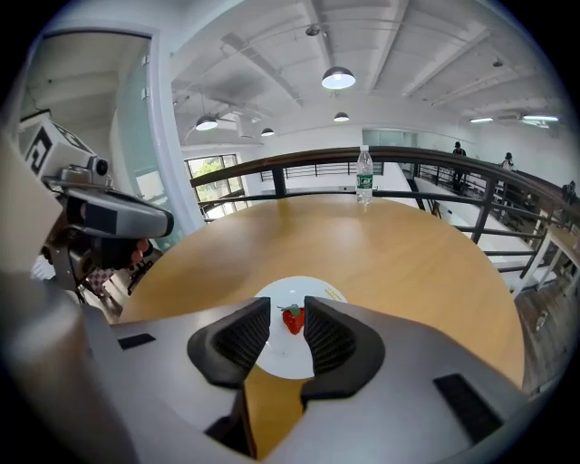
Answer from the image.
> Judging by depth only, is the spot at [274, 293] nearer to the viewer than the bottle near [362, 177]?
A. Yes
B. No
A
